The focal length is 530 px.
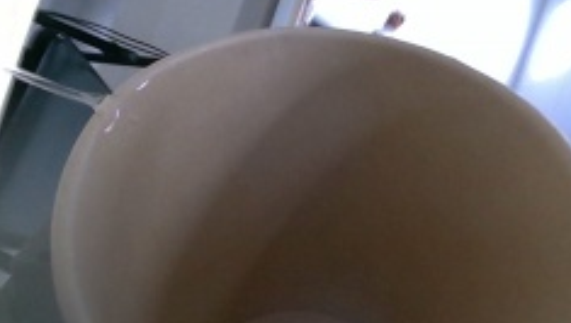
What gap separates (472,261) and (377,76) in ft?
0.12

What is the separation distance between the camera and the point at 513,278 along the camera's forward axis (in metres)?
0.09

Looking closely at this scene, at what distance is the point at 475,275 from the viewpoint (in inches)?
3.85

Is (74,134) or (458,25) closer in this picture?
(74,134)

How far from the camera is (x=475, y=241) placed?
97mm

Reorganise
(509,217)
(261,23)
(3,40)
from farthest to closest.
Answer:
(261,23)
(3,40)
(509,217)

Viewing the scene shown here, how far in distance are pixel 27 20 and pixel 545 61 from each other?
2687 mm

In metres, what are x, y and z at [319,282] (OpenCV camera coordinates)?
(0.009, 0.033, 0.143)

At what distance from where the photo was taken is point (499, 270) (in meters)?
0.09

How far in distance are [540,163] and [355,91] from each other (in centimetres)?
3.4

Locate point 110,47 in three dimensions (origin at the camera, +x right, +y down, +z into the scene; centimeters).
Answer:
(-32.9, -21.4, 97.4)

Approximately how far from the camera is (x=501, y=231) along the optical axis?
9.2 cm

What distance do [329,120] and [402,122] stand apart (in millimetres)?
14

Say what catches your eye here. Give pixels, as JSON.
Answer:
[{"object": "tan paper cup", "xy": [341, 241]}]

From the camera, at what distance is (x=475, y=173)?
94 millimetres

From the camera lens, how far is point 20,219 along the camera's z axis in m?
0.91

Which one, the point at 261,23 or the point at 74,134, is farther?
the point at 261,23

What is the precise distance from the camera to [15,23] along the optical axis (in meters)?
0.35
